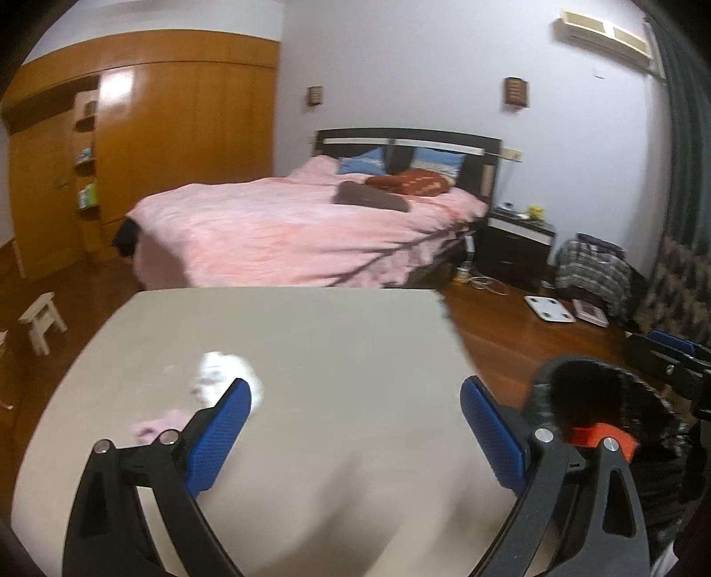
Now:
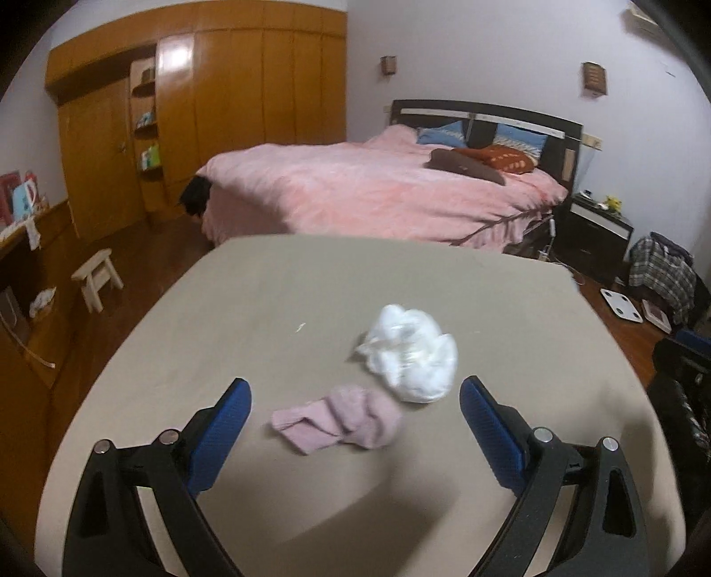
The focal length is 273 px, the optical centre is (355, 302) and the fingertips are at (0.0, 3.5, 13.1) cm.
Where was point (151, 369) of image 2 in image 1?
[77, 403]
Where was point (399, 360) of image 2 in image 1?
[214, 391]
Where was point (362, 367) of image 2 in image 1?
[196, 397]
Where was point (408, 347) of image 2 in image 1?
[217, 383]
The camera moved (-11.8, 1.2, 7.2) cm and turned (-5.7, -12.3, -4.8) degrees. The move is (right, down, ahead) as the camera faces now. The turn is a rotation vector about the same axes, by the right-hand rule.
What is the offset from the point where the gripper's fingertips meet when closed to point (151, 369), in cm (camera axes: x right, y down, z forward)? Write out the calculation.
Same point in image 1: (77, 403)
Lens distortion: too large to triangulate
Estimated depth ~ 19.1 cm
Right of the camera ~ -18.5 cm
Down from the camera ~ 6.1 cm
Offset = (right, down, depth) - fingertips = (-18.5, 6.1, 19.1) - (0.0, 3.5, 13.1) = (-18.5, 2.6, 6.0) cm
If I closed now, would that point be between the fingertips? no
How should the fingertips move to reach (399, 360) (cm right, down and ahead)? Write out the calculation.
Same point in image 1: (214, 391)
Lens distortion: too large to triangulate
Estimated depth ~ 18.0 cm
Right of the camera = (x - centre x) * depth / focal length = (399 - 355) * 18.0 / 273 = 2.9 cm
Down from the camera = (y - centre y) * depth / focal length = (360 - 302) * 18.0 / 273 = 3.8 cm
Offset = (right, down, depth) - fingertips = (2.9, 3.8, 18.0) - (0.0, 3.5, 13.1) = (2.9, 0.3, 4.9) cm
If I closed now, would that point be between the fingertips? no
